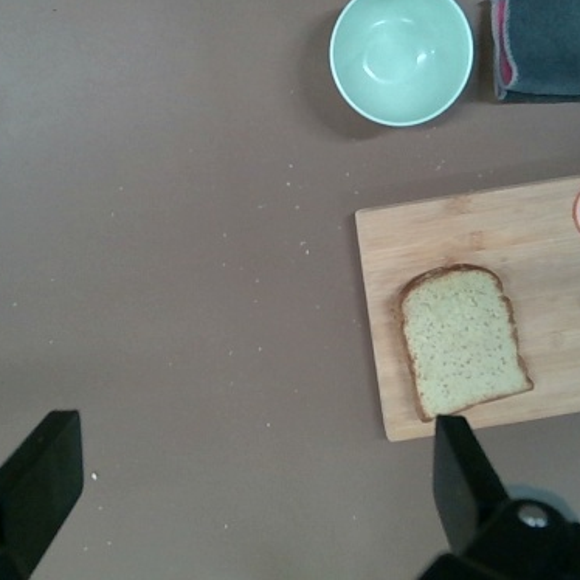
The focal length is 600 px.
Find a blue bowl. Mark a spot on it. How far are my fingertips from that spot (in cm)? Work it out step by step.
Where the fingertips would meet: at (263, 428), depth ≈ 16.4 cm
Blue bowl: at (400, 41), depth ≈ 53.1 cm
Forward = object depth − fingertip depth = 53.1 − 16.4 = 36.7 cm
Right of the fingertips ≈ 9.7 cm
Down from the fingertips ≈ -21.0 cm
Total distance = √(forward² + right² + down²) = √(36.7² + 9.7² + (-21.0)²) = 43.4 cm
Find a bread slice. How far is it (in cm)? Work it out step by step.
Pixel: (452, 309)
Opposite edges: (407, 351), (514, 322)
Apparent size = √((514 − 407)² + (351 − 322)²) = 111 px
Actual size ≈ 10.4 cm
Depth = focal length × actual size ÷ apparent size = 600 × 10.4 ÷ 111 = 56.2 cm
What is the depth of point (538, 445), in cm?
61.8
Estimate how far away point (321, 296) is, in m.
0.586
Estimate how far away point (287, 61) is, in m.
0.547
